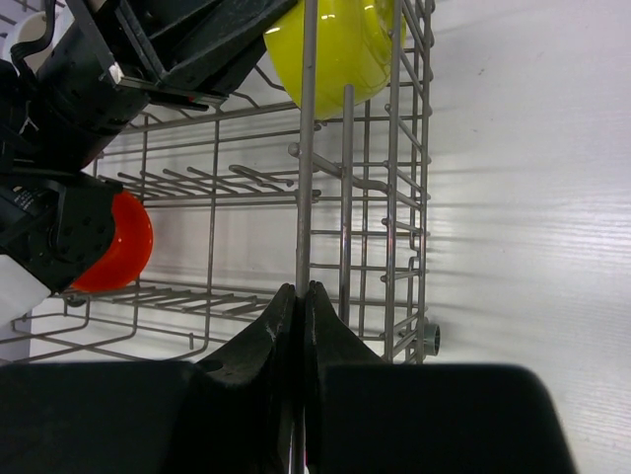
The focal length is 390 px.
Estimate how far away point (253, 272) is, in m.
0.41
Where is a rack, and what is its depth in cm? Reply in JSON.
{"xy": [195, 185], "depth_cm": 44.4}
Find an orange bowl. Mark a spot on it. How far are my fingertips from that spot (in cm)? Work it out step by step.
Where the fingertips would meet: at (303, 290), depth ≈ 14.9 cm
Orange bowl: at (119, 267), depth ≈ 38.7 cm
Ahead = object depth − fingertip depth = 38.7 − 14.9 = 23.8 cm
Right of the fingertips ≈ -19.2 cm
Down from the fingertips ≈ 0.8 cm
Straight-line distance = √(ahead² + right² + down²) = √(23.8² + (-19.2)² + 0.8²) = 30.6 cm
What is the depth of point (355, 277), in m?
0.37
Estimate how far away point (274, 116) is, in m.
0.41
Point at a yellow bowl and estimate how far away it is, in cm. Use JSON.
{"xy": [353, 39], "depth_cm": 18.4}
